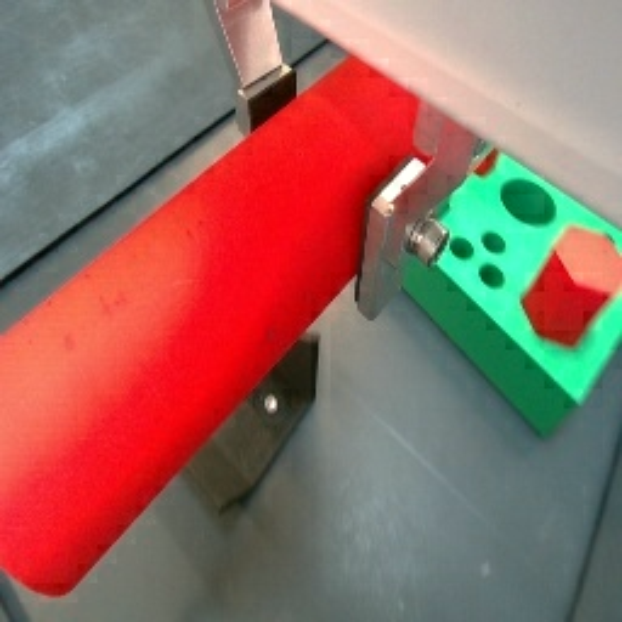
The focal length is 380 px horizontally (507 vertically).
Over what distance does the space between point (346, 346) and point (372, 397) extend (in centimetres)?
4.4

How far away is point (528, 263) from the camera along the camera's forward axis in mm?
331

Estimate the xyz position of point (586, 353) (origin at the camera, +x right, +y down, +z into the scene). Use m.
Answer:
(0.218, 0.025, 0.290)

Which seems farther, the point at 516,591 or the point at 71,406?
the point at 516,591

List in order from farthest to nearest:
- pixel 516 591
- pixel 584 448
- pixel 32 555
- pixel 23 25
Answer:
pixel 23 25
pixel 584 448
pixel 516 591
pixel 32 555

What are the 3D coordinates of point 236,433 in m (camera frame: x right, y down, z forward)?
(-0.054, 0.074, 0.303)

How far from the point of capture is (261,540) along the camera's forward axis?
0.274 meters

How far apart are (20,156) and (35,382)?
38.6 cm

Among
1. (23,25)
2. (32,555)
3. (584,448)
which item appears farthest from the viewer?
(23,25)

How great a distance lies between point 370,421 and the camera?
1.039 feet

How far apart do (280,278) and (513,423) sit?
284 mm

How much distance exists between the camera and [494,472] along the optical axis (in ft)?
0.978

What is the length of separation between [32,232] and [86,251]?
0.050 meters

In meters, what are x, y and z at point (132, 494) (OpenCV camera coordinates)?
(-0.046, 0.037, 0.102)

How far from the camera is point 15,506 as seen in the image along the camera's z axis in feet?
0.280

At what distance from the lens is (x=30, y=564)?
89mm

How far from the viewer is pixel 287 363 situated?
0.306 m

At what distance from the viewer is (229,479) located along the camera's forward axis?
10.81 inches

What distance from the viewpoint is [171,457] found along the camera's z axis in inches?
4.22

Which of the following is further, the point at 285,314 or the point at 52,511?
the point at 285,314

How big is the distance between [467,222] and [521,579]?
8.76 inches

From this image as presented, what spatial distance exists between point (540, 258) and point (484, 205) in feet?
0.205
